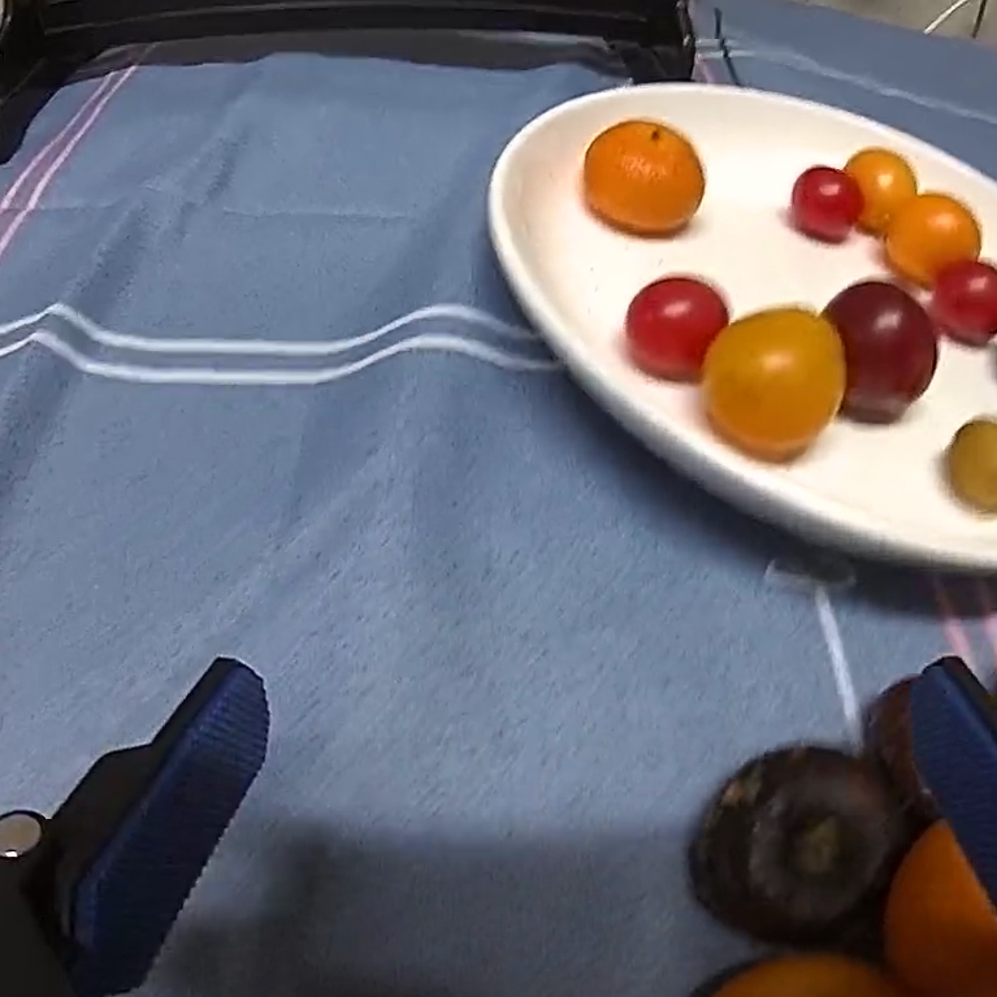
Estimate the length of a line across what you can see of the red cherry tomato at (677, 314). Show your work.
Actual size ≈ 2.9 cm
Opposite edges: (648, 372), (696, 280)
Apparent size = √((696 − 648)² + (372 − 280)²) = 104 px
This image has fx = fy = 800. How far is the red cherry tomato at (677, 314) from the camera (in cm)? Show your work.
Distance = focal length × actual size / apparent size = 800 × 2.9 / 104 = 22.3 cm
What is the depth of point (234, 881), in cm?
12.7
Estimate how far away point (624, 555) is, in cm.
19.5
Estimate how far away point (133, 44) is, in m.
0.332
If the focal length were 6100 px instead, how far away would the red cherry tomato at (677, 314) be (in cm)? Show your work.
Distance = focal length × actual size / apparent size = 6100 × 2.9 / 104 = 170.1 cm
